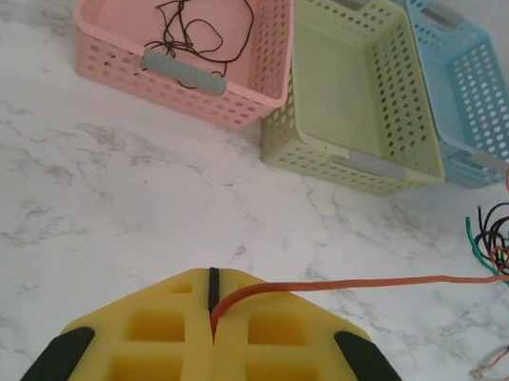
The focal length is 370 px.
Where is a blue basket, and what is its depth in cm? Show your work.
Position in the image: (470, 95)
Opposite edges: (439, 2), (493, 183)
Span in the image = sqrt((493 - 439)**2 + (183 - 2)**2) = 189 px
Real span ~ 30.8 cm
Depth = focal length * real span / span in the image = 370 * 30.8 / 189 = 60.3 cm
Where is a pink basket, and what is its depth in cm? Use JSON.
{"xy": [118, 18], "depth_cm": 42.3}
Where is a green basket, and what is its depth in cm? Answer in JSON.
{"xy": [353, 126], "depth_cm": 52.0}
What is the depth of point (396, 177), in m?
0.400
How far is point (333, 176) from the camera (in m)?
0.446
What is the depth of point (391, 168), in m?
0.394
